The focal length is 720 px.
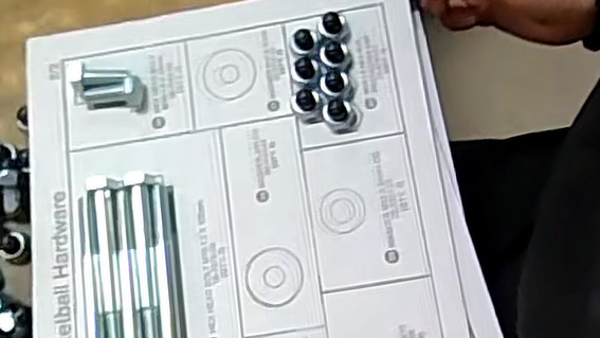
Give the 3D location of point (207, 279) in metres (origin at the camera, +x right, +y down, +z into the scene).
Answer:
(-0.049, 0.059, 0.383)

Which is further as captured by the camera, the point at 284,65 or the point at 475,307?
the point at 284,65

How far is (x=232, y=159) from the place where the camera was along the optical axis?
0.404 m

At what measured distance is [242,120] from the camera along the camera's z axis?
0.411 m

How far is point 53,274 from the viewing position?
39.4 cm

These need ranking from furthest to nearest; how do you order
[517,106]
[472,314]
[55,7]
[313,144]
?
[517,106]
[55,7]
[313,144]
[472,314]

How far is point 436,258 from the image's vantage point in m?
0.372

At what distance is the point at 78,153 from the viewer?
415 mm

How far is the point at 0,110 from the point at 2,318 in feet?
0.437

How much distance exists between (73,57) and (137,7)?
0.217ft

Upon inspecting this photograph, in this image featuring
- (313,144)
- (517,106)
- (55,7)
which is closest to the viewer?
(313,144)

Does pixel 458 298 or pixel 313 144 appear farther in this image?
pixel 313 144

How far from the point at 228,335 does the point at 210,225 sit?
0.061 meters

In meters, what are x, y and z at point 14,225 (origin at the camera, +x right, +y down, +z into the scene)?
(-0.164, 0.033, 0.425)

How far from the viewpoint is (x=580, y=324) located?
25.2cm

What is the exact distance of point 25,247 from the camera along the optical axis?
41.6 centimetres

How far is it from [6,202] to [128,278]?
8.9 centimetres

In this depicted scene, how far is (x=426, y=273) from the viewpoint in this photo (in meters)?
0.370

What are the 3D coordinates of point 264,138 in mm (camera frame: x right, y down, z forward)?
(-20, -17, 405)

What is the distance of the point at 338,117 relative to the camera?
394mm

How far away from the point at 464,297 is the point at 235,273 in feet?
0.395

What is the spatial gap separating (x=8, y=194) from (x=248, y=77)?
0.150m
